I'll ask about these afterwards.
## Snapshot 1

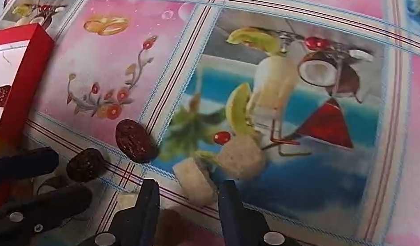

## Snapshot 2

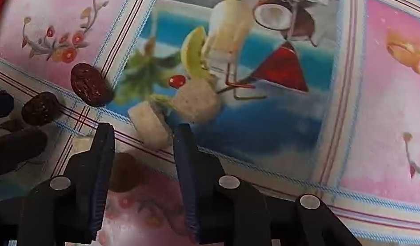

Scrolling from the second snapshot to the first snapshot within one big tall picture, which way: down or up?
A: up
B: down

A

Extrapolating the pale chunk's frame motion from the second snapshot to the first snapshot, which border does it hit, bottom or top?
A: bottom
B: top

A

